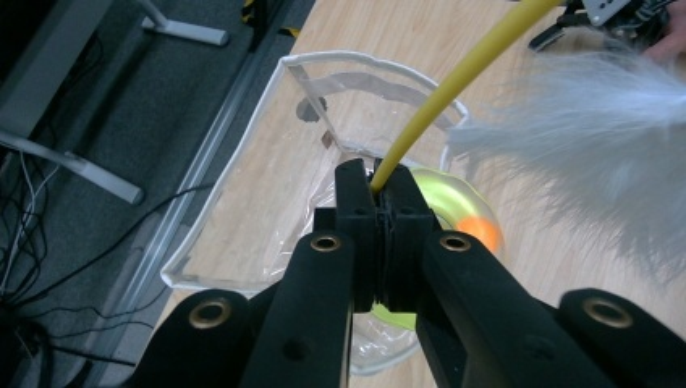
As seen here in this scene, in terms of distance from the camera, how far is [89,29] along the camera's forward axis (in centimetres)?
147.7

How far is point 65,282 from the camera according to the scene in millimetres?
1368

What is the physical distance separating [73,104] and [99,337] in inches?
42.65

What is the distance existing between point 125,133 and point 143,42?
47.5 centimetres

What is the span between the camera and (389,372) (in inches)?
16.51

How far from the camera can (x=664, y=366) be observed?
4.9cm

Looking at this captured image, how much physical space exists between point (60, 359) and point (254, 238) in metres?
1.298

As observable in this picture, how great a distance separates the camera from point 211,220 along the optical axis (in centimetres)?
54.1

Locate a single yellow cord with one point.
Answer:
[461, 76]

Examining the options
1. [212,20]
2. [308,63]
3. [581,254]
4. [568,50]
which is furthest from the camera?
[212,20]

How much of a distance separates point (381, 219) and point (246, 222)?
18.15 inches

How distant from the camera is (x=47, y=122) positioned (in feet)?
5.393

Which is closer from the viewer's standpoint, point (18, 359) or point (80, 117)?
point (18, 359)

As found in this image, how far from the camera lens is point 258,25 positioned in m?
1.507

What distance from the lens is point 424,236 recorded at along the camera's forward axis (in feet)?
0.279

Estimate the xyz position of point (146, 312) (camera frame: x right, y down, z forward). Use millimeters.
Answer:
(-708, 427, 1255)

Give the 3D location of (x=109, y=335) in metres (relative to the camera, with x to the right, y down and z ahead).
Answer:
(-0.847, 0.512, 1.261)

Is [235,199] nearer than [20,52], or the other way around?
[235,199]
